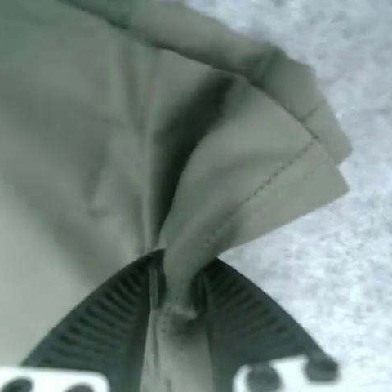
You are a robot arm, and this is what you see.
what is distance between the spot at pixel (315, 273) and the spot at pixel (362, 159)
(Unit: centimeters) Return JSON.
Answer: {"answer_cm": 5.0}
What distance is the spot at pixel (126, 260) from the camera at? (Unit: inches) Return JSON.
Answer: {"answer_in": 6.0}
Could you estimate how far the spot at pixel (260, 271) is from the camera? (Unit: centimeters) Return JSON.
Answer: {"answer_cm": 14.4}
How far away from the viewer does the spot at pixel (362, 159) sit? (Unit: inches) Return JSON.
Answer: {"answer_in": 4.7}
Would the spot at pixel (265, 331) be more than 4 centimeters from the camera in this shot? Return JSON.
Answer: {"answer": true}
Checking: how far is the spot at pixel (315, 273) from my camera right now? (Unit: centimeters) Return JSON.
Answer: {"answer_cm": 14.6}
